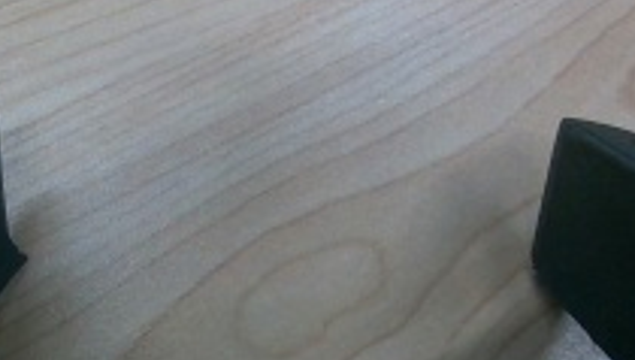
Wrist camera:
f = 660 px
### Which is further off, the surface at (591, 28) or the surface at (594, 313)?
surface at (591, 28)

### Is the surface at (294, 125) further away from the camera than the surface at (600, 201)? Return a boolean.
True

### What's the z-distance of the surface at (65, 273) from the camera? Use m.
0.094

